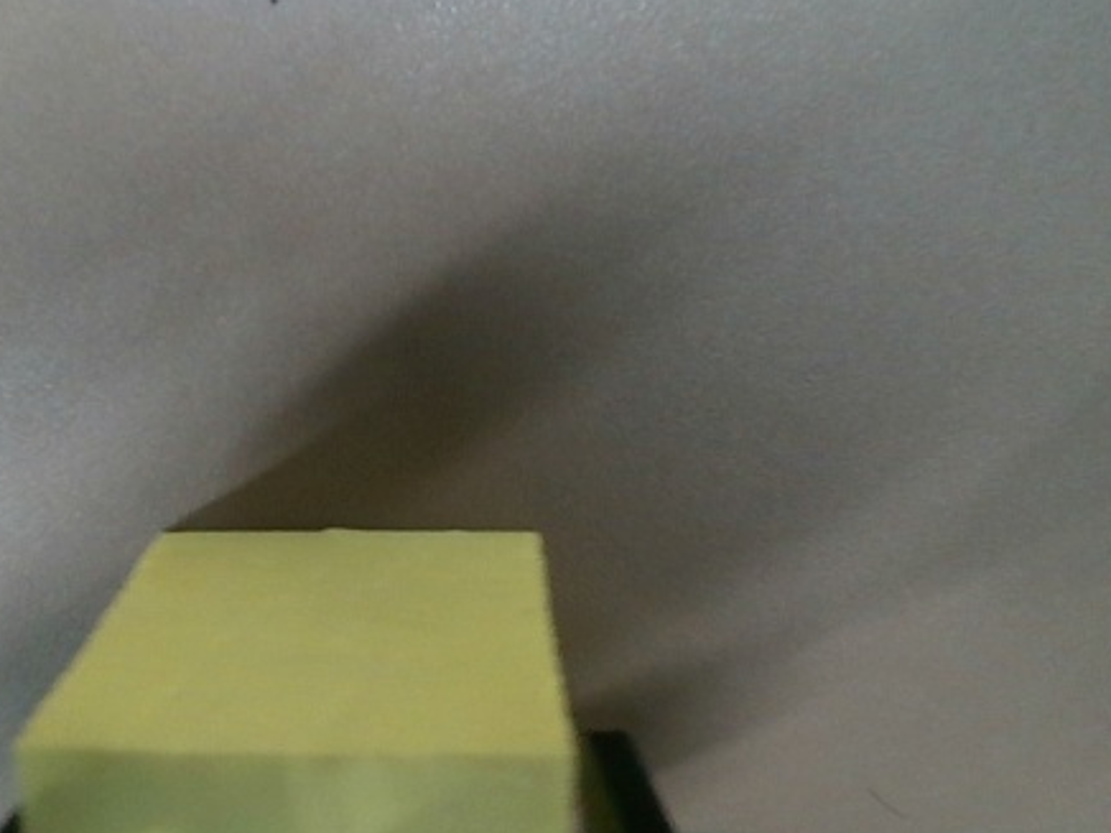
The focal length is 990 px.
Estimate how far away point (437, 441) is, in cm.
15.9
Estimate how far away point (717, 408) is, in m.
0.155
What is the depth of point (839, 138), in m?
0.142
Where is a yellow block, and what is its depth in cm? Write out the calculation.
Pixel: (299, 778)
Edges: (19, 770), (569, 770)
Span in pixels = 569 - 19 = 550 px
Real span ≈ 6.2 cm
Distance from the camera = focal length × real span / span in pixels = 990 × 6.2 / 550 = 11.2 cm
